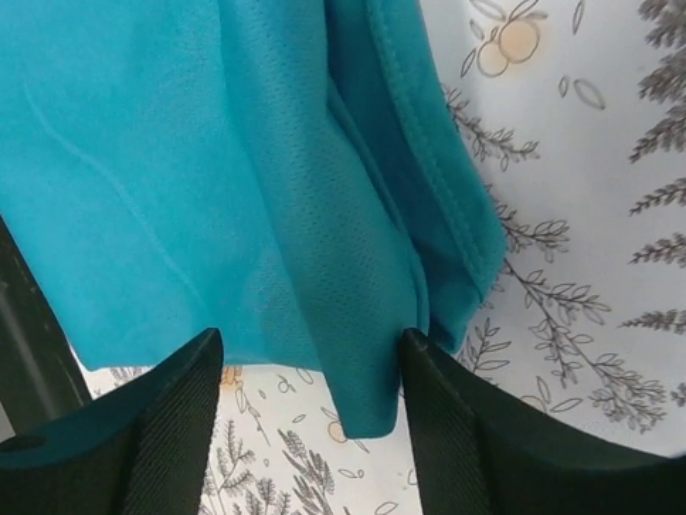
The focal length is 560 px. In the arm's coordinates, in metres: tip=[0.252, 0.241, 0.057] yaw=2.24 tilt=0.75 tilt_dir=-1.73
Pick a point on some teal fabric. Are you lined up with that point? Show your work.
Teal fabric: at (209, 134)
Spot straight below the gripper: (310, 340)
Gap right in the picture ≈ -0.047 m
Gap up in the picture ≈ 0.050 m
Picture right, in the arm's axes = (cos(yaw), sin(yaw)) = (cos(2.24), sin(2.24)) = (-0.620, 0.784)
Picture up, in the arm's axes = (-sin(yaw), cos(yaw)) = (-0.784, -0.620)
Move = gap right × picture right + gap up × picture up = -0.047 × (-0.620, 0.784) + 0.050 × (-0.784, -0.620) = (-0.010, -0.068) m
Goal = tip + move = (0.252, 0.241) + (-0.010, -0.068) = (0.242, 0.173) m
Distance to move = √((-0.010)² + (-0.068)²) = 0.069 m
Lined up (within 0.02 m)? 0.069 ≥ 0.02, so no
